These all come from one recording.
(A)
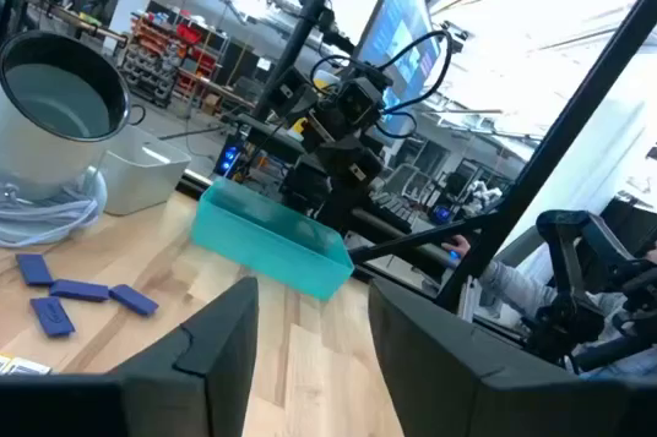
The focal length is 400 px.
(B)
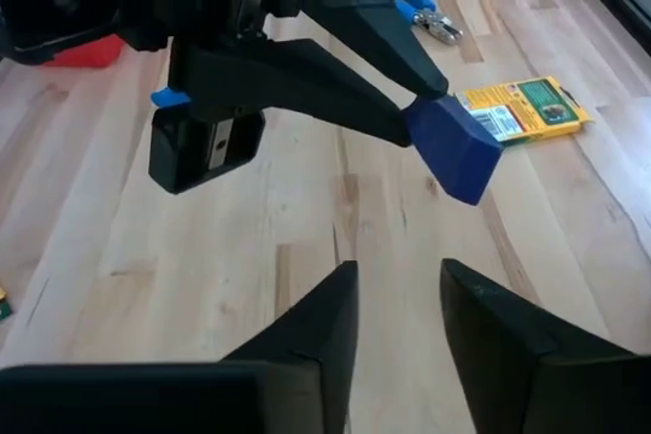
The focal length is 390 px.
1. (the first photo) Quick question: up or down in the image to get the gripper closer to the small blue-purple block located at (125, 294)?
down
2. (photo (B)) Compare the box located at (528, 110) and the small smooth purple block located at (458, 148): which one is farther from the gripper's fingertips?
the box
